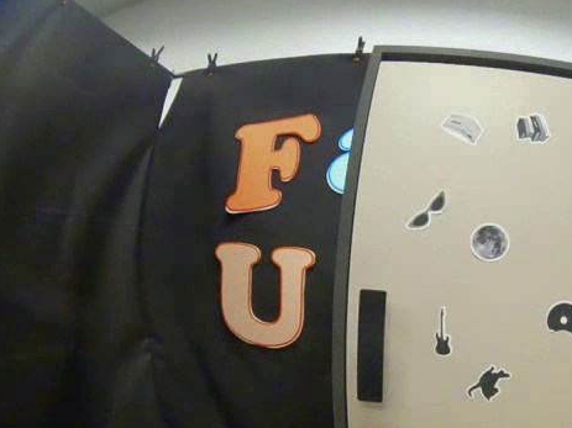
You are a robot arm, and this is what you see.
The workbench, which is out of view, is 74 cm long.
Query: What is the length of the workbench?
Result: 74 cm
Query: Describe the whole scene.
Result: A black cloth hangs against a pale wall, with large letter cutouts attached to it. To the right is a beige panel with a dark frame and a handle, decorated with small black, white and grey stickers.
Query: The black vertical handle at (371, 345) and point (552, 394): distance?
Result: 0.205 meters.
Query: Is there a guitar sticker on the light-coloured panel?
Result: Yes, there is.
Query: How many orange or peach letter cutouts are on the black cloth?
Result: Two
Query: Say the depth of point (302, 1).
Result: 1.350 meters.
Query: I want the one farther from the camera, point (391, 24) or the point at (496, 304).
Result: Point (391, 24).
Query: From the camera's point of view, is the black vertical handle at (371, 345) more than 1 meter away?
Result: No.
